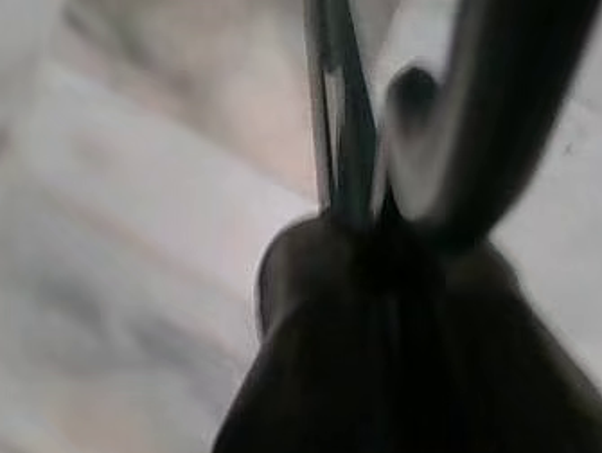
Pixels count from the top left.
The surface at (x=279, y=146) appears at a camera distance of 67.9 cm.
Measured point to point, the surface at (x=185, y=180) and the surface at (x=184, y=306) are 11.6 cm apart.
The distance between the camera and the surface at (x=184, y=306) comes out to 64.8 cm.
